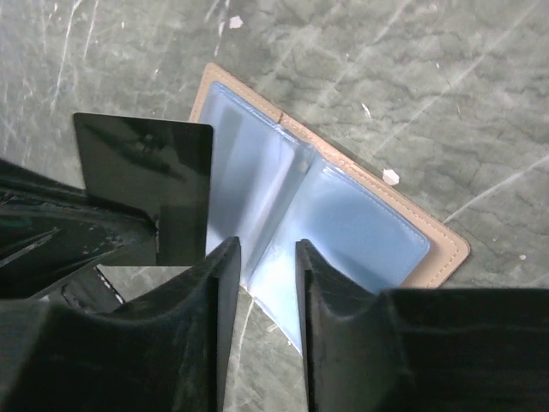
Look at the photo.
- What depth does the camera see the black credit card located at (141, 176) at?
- Approx. 14.6 cm.
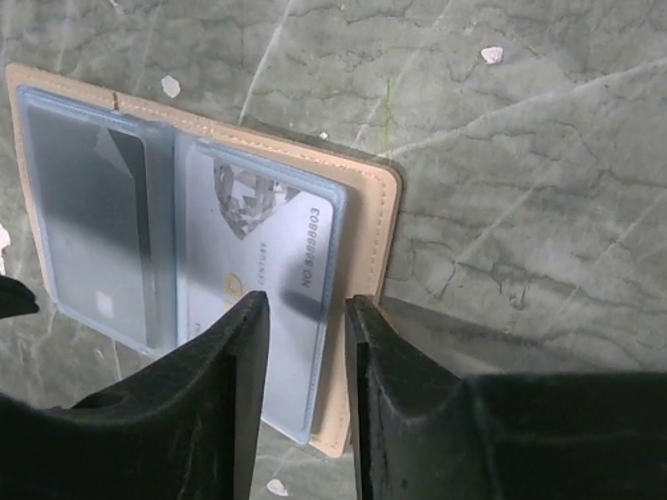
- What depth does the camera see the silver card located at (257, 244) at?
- Approx. 15.5 cm.
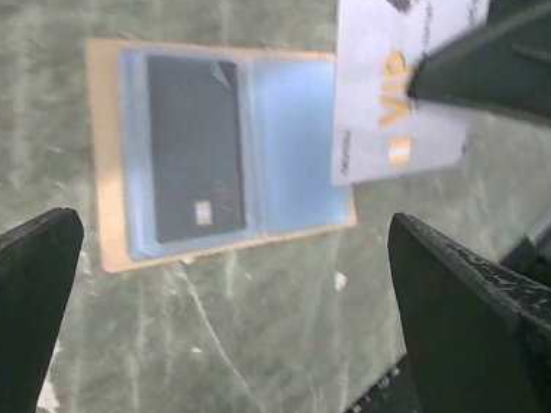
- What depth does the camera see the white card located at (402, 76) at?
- Approx. 19.0 cm.
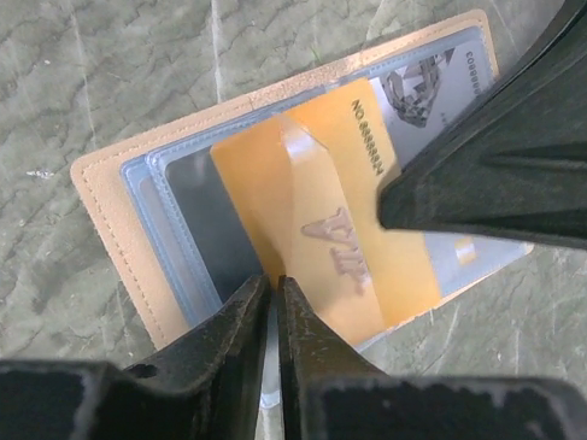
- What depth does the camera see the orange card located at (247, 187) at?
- Approx. 15.2 cm.
